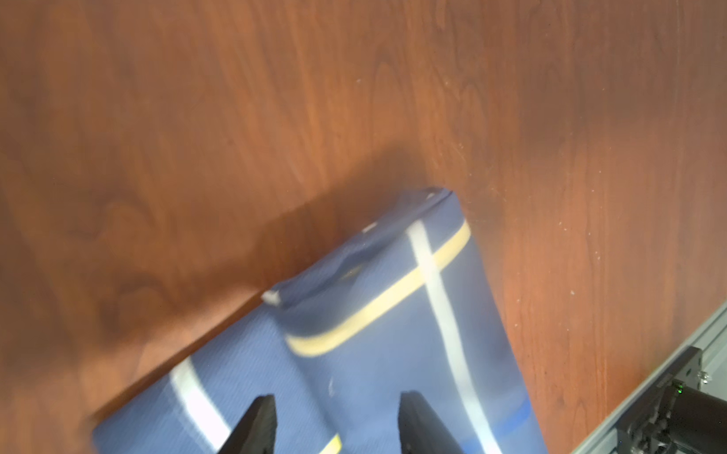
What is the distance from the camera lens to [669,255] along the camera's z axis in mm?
369

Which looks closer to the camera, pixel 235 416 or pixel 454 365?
pixel 235 416

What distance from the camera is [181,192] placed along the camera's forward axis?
0.119 meters

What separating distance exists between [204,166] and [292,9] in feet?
0.257

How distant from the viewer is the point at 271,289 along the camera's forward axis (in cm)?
12.9

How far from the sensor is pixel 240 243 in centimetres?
13.3

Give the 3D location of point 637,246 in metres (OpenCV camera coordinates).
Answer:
(0.280, 0.019, 0.327)

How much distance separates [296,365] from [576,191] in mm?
259

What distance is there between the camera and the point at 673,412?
1.214 feet

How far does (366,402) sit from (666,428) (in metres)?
0.442

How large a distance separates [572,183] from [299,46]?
240mm

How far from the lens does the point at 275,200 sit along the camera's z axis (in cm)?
13.8

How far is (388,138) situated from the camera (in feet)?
0.543

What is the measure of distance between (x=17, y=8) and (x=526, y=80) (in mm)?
262

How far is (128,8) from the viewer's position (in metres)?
0.104

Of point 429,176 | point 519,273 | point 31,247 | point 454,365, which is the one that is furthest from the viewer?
point 519,273

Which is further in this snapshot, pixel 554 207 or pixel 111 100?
pixel 554 207

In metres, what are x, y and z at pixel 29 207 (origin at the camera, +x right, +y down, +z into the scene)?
(-0.118, -0.007, 0.096)

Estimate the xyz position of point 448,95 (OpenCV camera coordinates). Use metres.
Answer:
(0.050, -0.074, 0.184)

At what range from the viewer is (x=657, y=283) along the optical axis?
0.361 m

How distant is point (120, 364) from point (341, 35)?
170 millimetres

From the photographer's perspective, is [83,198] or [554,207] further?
[554,207]

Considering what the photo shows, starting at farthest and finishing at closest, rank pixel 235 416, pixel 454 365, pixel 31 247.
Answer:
1. pixel 454 365
2. pixel 235 416
3. pixel 31 247
